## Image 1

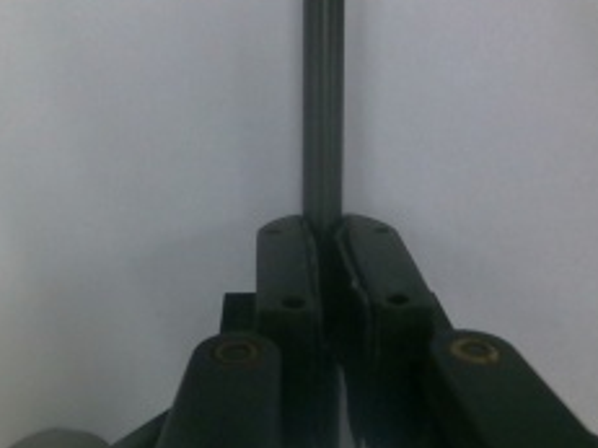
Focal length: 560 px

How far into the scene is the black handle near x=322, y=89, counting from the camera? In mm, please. 104
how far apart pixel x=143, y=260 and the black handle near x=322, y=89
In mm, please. 48
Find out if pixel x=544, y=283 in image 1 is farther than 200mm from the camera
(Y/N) N
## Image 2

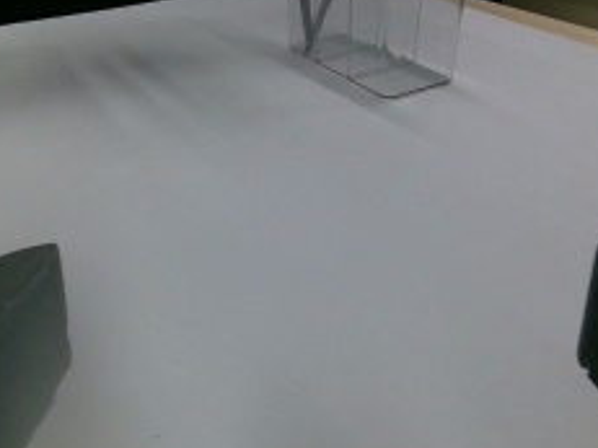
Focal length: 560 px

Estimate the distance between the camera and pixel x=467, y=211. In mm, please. 261
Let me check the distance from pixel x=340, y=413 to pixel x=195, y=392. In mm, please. 47
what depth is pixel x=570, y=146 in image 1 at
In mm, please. 108
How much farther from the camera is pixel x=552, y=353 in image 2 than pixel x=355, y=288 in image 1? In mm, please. 114
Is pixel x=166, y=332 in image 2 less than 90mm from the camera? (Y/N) N
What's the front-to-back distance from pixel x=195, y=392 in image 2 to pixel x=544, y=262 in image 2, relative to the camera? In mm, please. 50
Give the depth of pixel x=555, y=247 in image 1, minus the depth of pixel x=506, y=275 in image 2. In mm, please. -116
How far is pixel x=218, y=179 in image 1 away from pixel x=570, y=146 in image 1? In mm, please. 67
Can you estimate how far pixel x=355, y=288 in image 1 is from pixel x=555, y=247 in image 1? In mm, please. 52
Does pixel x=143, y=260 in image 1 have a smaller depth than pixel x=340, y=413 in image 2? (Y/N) Y
